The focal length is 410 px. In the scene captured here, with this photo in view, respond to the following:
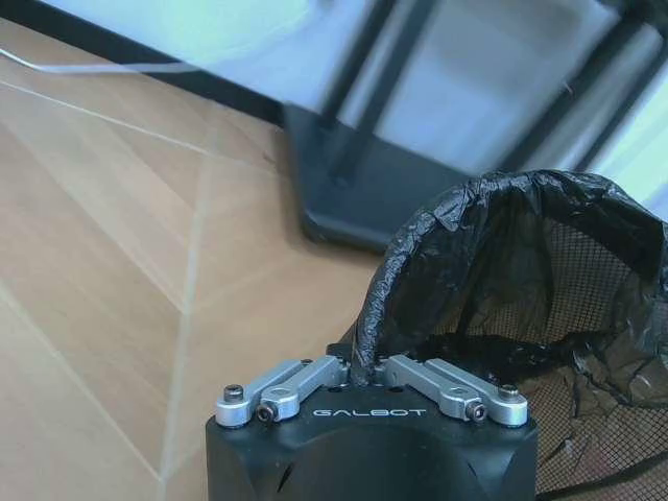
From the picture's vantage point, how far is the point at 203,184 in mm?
724

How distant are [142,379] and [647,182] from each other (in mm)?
1337

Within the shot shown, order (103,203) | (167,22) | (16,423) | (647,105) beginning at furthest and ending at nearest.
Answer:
(647,105)
(167,22)
(103,203)
(16,423)

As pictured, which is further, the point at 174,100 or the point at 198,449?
the point at 174,100

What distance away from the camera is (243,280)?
1.994ft

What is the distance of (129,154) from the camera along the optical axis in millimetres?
688

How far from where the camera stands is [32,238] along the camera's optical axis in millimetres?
493

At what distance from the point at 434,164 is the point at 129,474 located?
99.8 cm

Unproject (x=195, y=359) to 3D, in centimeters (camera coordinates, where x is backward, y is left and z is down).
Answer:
(-48.1, 16.4, 12.5)

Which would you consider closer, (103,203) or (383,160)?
(103,203)

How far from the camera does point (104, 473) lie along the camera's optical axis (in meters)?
0.362

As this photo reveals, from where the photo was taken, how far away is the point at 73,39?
0.829 m

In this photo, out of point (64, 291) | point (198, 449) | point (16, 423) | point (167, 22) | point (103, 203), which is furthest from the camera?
point (167, 22)

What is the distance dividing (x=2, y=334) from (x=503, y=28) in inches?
42.67

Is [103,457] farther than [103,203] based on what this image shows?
No

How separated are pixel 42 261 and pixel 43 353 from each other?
0.125 meters

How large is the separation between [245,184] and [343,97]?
28.4 cm

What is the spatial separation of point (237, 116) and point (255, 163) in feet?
0.601

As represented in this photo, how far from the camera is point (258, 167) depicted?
2.788ft

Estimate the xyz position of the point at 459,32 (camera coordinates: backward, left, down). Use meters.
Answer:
(-0.936, -0.287, -0.508)

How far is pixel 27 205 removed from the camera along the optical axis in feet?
1.712

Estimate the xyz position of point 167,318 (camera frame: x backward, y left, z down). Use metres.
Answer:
(-0.502, 0.205, 0.080)

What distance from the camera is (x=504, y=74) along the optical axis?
1022 mm
